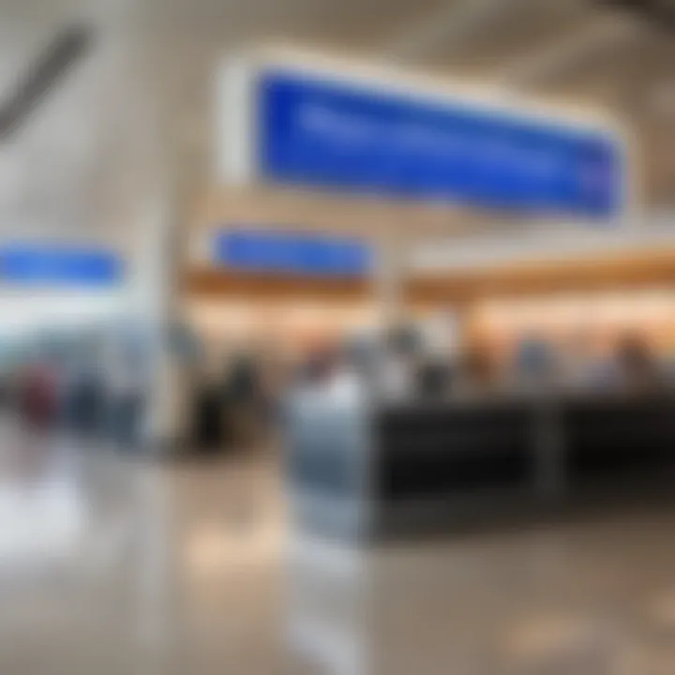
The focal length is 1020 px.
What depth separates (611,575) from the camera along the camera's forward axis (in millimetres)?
6191

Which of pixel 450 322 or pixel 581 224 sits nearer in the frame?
pixel 581 224

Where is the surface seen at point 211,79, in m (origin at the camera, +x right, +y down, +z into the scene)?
(-0.84, -1.71, 6.77)

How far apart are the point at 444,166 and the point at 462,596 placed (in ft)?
8.02

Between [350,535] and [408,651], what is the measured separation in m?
2.87

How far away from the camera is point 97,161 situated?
32.0 feet

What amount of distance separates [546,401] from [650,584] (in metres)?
2.91

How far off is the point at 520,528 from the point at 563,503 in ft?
2.21

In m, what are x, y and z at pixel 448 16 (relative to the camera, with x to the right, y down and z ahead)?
(0.58, -1.68, 5.32)

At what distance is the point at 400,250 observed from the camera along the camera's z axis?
1502 cm

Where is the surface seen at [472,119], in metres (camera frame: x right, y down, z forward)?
(0.80, -1.29, 6.04)

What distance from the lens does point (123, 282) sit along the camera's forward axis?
63.1ft

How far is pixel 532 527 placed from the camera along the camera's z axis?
8.03m

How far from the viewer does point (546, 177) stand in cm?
645

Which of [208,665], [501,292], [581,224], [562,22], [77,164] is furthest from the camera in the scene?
[501,292]

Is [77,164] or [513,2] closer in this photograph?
[513,2]

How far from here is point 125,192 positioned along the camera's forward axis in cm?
1184

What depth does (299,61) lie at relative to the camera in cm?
559

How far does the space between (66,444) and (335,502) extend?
8.78 meters

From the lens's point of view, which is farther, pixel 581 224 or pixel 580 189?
pixel 581 224

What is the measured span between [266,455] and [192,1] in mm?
8549

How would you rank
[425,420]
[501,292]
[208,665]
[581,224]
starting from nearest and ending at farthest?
1. [208,665]
2. [425,420]
3. [581,224]
4. [501,292]

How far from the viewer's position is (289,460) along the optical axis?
8820 millimetres
